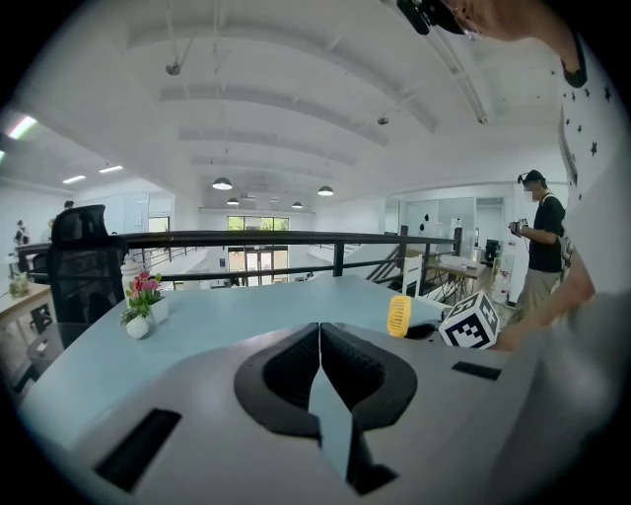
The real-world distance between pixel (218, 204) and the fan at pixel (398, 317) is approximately 6.89 metres.
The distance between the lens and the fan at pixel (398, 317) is 0.26 metres.
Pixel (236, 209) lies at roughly 5.54 metres from the camera.
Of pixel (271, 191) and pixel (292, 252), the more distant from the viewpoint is pixel (292, 252).
